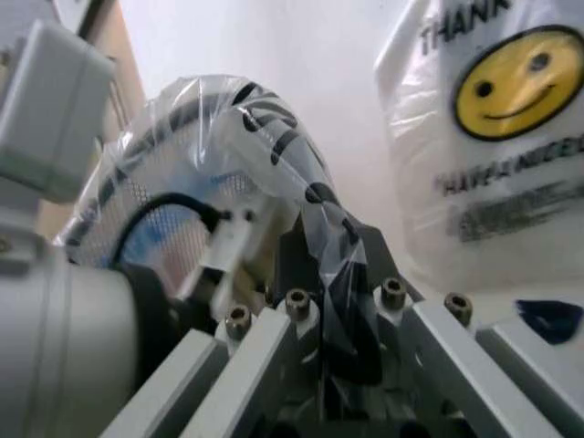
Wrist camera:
(1) What distance separates the garbage bag at pixel (228, 119) from pixel (349, 123)?
Solution: 38.2 cm
(2) Estimate how far from the lens pixel (380, 109) is.
Solution: 45.4 cm
(3) What is the distance between pixel (130, 163) and pixel (235, 21), measured point to point?
Solution: 50.3 cm
